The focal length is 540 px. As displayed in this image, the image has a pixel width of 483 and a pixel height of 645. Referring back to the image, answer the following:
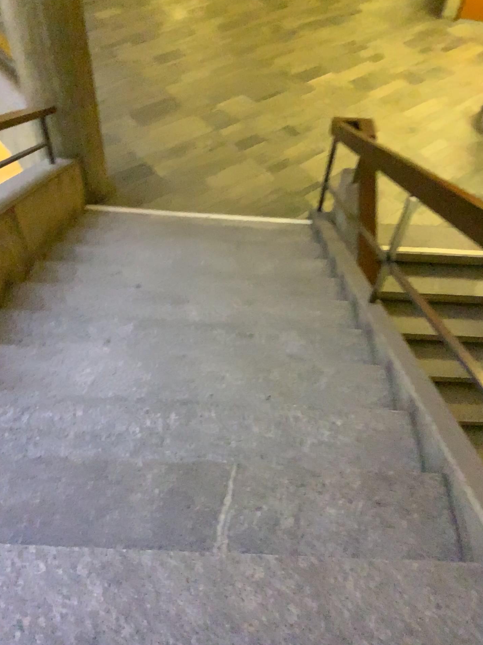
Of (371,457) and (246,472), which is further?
(371,457)

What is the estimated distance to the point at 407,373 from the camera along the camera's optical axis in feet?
7.48

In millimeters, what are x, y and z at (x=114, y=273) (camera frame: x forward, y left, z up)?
(3270, 773, 295)

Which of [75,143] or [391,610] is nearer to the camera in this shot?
[391,610]

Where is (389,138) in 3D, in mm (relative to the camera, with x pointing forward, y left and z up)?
(4580, -1258, 1564)

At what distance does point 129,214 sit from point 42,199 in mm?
1099

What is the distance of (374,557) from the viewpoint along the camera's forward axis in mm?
1568

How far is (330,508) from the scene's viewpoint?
5.55 feet

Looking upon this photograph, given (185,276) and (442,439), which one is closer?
(442,439)

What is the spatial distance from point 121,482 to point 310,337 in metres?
1.33

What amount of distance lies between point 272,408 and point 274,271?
1.55 metres

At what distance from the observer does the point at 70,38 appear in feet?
12.0

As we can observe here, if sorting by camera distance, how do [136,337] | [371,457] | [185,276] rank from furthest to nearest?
[185,276], [136,337], [371,457]

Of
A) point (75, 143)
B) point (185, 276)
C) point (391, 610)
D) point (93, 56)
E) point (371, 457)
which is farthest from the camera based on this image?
point (75, 143)

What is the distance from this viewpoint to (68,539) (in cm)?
158

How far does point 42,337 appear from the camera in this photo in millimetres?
2513

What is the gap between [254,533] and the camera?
1.62 m

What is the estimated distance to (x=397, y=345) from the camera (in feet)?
8.11

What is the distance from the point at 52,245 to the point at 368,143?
2.13 m

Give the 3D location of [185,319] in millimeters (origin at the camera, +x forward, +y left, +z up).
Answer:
(2796, 290, 15)

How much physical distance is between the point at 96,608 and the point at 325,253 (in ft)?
9.78

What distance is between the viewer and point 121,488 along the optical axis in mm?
1693

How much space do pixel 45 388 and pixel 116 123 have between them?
3.10 metres
